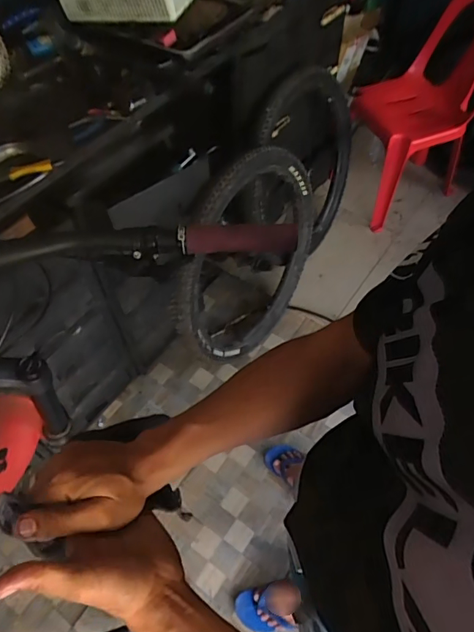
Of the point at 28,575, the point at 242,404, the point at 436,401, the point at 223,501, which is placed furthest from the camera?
the point at 223,501

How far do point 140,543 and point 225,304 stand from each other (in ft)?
4.522

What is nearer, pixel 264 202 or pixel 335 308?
pixel 264 202

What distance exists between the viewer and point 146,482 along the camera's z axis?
428mm

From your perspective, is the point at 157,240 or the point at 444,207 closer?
the point at 157,240

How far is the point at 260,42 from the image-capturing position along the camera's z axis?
1.288 metres

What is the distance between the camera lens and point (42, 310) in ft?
3.560

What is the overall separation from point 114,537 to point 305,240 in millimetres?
1391

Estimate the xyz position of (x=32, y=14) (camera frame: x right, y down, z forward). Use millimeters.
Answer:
(-510, -752, 1133)

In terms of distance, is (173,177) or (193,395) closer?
(173,177)

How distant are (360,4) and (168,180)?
1.346 metres

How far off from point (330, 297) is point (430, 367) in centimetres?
146.7

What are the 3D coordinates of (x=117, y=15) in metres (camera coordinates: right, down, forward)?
(-0.277, -0.700, 1.057)

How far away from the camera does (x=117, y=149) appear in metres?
1.119

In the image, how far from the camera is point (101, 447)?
1.492 ft

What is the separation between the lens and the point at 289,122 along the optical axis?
1.522m

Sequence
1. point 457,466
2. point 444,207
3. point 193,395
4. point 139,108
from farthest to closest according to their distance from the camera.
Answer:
point 444,207 → point 193,395 → point 139,108 → point 457,466

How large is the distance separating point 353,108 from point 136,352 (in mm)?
1239

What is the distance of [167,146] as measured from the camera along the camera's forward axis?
4.017 ft

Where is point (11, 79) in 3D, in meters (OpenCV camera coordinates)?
(-0.517, -0.543, 1.044)

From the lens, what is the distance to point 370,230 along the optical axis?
1.914 meters

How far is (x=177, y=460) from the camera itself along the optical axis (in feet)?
1.444

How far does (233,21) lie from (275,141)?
440 millimetres
